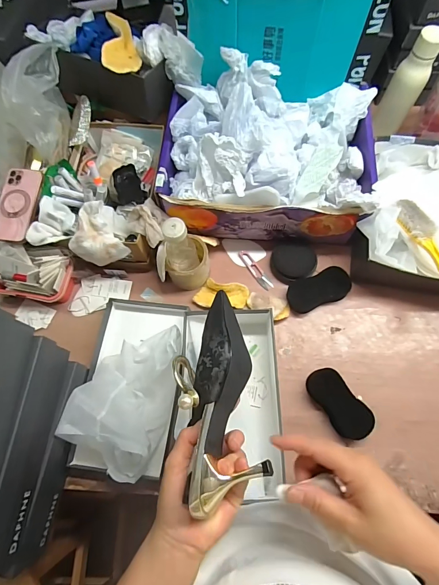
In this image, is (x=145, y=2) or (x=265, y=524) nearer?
(x=265, y=524)

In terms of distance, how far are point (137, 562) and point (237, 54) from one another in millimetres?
735

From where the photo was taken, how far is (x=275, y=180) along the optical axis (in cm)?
57.8

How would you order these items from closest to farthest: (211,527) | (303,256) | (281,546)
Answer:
(211,527), (281,546), (303,256)

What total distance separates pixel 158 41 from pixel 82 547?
1.158m

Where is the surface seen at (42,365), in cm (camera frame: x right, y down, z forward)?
(-26.0, 10.6, 48.4)

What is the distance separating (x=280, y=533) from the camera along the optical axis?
14.02 inches

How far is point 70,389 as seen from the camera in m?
0.555

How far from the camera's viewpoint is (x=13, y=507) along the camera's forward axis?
44.2 cm

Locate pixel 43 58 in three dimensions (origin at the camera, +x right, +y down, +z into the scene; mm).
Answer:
(-349, -464, 654)

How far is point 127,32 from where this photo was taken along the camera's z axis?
67.3cm

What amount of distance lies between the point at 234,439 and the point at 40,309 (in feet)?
1.787

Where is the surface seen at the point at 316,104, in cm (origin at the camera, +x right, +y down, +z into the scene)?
(19.7, -38.1, 66.9)

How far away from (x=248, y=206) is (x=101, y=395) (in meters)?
0.416

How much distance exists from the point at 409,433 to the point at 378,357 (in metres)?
0.138

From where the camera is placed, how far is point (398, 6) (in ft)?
2.280

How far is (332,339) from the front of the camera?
0.650m

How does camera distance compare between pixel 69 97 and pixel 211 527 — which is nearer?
pixel 211 527

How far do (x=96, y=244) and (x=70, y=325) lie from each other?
0.616 ft

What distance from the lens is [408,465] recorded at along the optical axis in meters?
0.558

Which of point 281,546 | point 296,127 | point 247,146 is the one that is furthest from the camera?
point 296,127

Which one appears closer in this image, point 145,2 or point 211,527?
point 211,527

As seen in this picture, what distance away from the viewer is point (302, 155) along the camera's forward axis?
2.079 feet
